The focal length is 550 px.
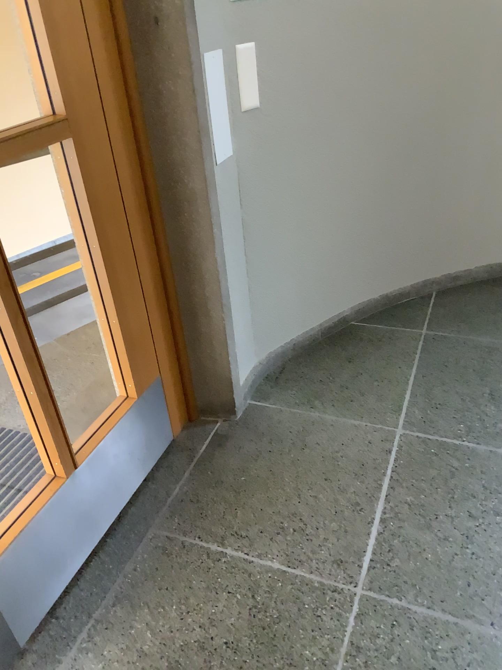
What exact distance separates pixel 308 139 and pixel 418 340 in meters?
1.06

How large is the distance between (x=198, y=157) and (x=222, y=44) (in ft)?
1.24

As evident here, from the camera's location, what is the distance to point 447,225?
284 centimetres

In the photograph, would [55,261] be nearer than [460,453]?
No

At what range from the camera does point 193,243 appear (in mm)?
1859

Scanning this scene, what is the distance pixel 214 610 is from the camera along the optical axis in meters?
1.53

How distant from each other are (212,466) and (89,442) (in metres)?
0.52

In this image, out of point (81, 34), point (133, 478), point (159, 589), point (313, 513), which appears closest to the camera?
point (81, 34)

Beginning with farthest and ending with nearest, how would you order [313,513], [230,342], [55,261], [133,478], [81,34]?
[55,261]
[230,342]
[133,478]
[313,513]
[81,34]

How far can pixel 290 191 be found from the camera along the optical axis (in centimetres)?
225

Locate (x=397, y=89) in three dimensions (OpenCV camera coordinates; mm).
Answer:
(630, -1018, 2369)

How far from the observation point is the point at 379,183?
2.54m

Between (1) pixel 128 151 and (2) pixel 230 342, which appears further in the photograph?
(2) pixel 230 342

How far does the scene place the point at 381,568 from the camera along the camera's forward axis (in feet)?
5.25

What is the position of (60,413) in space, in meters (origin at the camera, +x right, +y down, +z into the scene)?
(-0.79, 0.36, 2.31)

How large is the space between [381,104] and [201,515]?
1.81 metres

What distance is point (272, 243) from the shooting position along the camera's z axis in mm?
2277

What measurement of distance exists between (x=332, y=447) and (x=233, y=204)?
96cm

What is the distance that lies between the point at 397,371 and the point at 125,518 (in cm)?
128

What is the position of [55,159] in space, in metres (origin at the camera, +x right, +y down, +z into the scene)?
(-0.53, -0.46, 1.51)

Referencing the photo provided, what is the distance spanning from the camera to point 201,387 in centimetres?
217

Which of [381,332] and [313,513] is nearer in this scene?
[313,513]

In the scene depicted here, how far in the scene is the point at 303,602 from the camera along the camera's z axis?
1.53 metres
